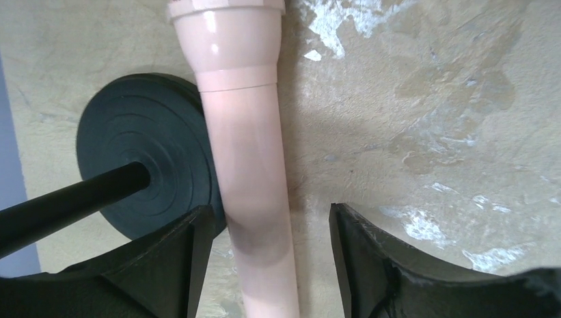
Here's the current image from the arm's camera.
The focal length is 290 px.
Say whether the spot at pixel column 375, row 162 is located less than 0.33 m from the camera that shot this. Yes
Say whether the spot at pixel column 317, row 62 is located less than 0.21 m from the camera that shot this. Yes
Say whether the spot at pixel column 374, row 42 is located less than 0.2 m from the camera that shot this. Yes
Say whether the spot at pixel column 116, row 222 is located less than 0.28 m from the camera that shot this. Yes
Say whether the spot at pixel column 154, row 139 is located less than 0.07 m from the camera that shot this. No
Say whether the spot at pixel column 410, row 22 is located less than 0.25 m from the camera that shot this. Yes
